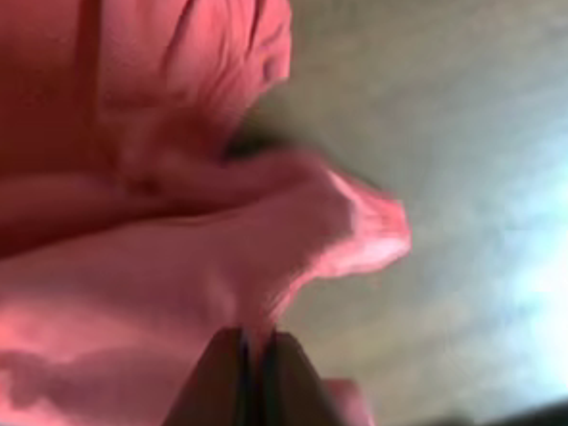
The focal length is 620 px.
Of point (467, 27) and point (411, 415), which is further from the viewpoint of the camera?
point (411, 415)

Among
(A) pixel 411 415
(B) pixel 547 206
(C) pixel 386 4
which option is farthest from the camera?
(A) pixel 411 415

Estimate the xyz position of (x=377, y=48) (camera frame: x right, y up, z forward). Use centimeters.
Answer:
(4.9, 8.7, 33.2)

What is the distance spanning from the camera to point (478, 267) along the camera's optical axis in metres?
0.36

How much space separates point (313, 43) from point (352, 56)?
0.071 feet

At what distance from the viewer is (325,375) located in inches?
15.08

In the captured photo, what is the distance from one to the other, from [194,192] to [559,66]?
8.08 inches

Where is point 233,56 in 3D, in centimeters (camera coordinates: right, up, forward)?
(-2.8, 8.5, 33.6)

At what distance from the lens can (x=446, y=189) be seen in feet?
1.15

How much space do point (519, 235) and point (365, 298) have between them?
93 millimetres

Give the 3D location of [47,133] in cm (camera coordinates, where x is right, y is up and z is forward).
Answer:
(-13.6, 4.6, 35.1)

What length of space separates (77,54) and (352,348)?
9.15 inches

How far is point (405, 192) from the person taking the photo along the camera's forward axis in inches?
13.84

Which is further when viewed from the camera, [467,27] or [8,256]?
[8,256]

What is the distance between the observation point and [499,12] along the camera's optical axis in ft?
1.06

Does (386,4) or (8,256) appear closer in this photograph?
(386,4)

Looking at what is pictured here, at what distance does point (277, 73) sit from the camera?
337 millimetres

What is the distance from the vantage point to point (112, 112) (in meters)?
0.34

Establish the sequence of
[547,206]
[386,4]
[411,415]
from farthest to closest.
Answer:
[411,415] → [547,206] → [386,4]

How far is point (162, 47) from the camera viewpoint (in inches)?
13.20

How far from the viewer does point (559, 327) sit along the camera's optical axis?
36.8 centimetres

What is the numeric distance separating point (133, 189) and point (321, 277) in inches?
4.72

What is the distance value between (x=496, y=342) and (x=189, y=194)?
199 millimetres
